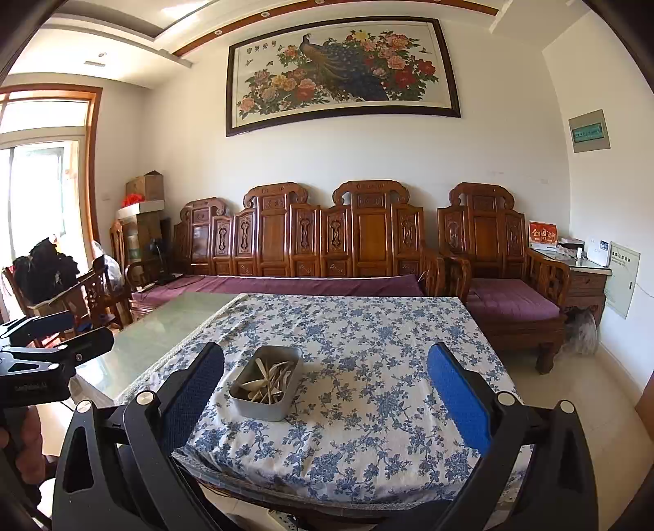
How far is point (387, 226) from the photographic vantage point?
5.276 ft

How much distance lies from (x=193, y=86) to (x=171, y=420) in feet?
8.939

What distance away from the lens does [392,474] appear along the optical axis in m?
0.307

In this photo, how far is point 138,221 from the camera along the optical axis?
169.1 centimetres

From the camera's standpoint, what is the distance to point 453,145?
1.417 metres

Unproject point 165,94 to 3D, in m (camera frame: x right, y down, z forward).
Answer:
(-1.672, -1.892, 1.712)

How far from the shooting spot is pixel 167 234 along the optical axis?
6.684 feet

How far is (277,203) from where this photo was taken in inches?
69.58

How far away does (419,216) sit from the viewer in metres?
1.555

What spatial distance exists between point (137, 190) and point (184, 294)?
1.500 meters

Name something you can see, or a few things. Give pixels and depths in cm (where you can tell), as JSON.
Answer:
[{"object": "carved wooden bench", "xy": [327, 237], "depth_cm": 170.9}, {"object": "tin", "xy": [266, 402]}, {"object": "framed peacock painting", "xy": [339, 74], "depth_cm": 140.7}]

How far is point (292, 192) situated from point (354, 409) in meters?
1.560

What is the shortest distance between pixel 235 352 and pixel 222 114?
77.79 inches

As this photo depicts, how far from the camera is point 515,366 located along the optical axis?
1.000 meters

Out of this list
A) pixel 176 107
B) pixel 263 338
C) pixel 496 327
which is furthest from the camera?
pixel 176 107

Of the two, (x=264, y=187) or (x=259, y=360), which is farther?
(x=264, y=187)

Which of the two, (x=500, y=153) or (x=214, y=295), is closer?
(x=214, y=295)

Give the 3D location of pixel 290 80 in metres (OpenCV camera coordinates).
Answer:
(-0.273, -1.499, 1.489)
